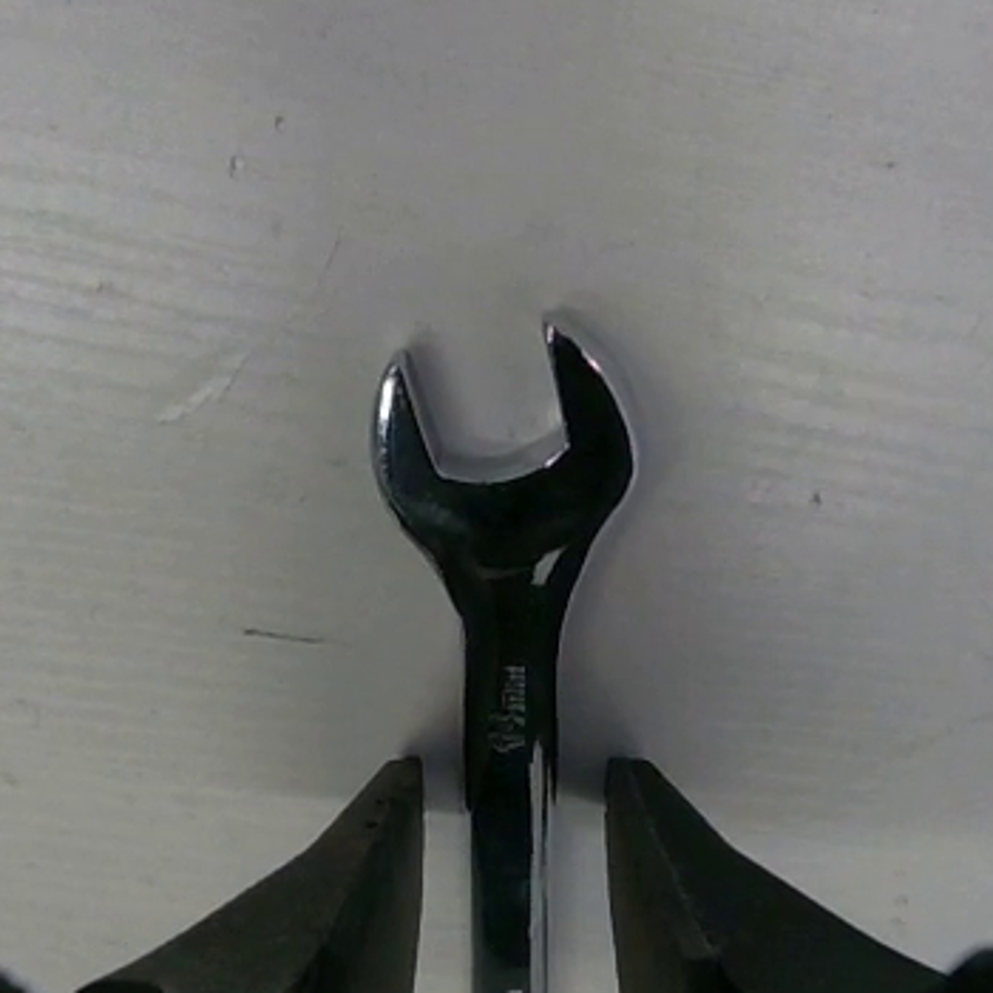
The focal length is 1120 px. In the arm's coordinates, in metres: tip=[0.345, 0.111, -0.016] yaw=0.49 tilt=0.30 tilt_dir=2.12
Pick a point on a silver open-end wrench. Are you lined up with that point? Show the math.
Silver open-end wrench: pixel (512, 693)
Spot straight below the gripper: (512, 787)
Error right in the image ≈ 0.001 m
Error up in the image ≈ 0.017 m
Image right, in the arm's axes = (cos(yaw), sin(yaw)) = (cos(0.49), sin(0.49)) = (0.882, 0.471)
Image up, in the arm's axes = (-sin(yaw), cos(yaw)) = (-0.471, 0.882)
Move = error right × image right + error up × image up = 0.001 × (0.882, 0.471) + 0.017 × (-0.471, 0.882) = (-0.007, 0.015) m
Goal = tip + move = (0.345, 0.111) + (-0.007, 0.015) = (0.338, 0.126) m
Distance to move = √((-0.007)² + 0.015²) = 0.017 m
Lined up (within 0.02 m)? 0.017 < 0.02, so yes
